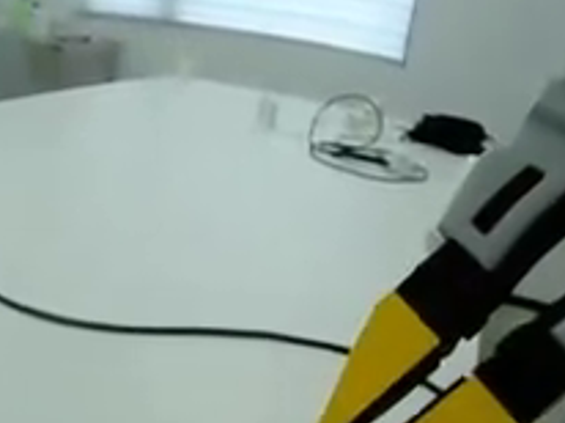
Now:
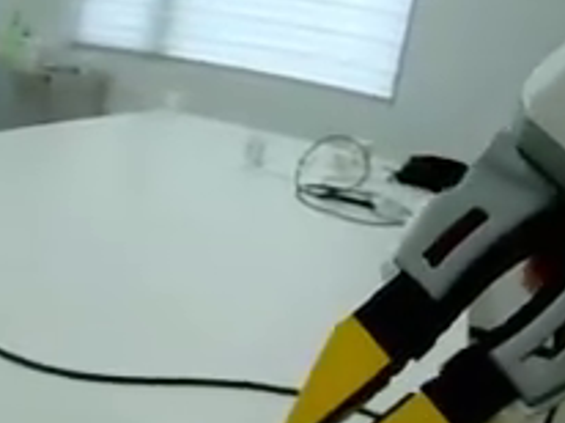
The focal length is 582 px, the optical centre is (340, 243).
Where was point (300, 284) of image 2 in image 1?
[317, 238]
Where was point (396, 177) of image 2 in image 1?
[408, 135]
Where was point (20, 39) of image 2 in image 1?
[29, 11]
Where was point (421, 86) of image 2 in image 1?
[432, 46]
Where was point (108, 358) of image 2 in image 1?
[128, 311]
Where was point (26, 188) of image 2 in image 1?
[40, 152]
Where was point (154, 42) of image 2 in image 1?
[165, 9]
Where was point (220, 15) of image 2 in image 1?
out of view
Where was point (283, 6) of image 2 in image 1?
out of view
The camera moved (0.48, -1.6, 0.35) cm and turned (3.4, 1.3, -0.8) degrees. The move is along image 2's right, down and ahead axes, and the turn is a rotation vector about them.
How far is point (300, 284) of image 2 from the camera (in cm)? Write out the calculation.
In image 1: (317, 238)
Lens distortion: small
Without the rotation = (317, 238) rotated by (-3.4, -1.3, 0.8) degrees = (304, 272)
Parallax in y = 272 − 284 = -12 px
Pixels from centre = 272 − 243 = 29 px
Depth = (focal length × move down − pixels from centre × move ahead) / parallax = (582 × (-1.6) − 29 × 0.35) / (-12) = (-931.2 − 10.15) / (-12) = -941.35 / (-12) = 78.4 cm
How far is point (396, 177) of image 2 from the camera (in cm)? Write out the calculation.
In image 1: (408, 135)
Lens distortion: small
Without the rotation = (408, 135) rotated by (-3.4, -1.3, 0.8) degrees = (395, 171)
Parallax in y = 171 − 177 = -6 px, too small to triangulate
Depth by eye ≈ 164.4 cm
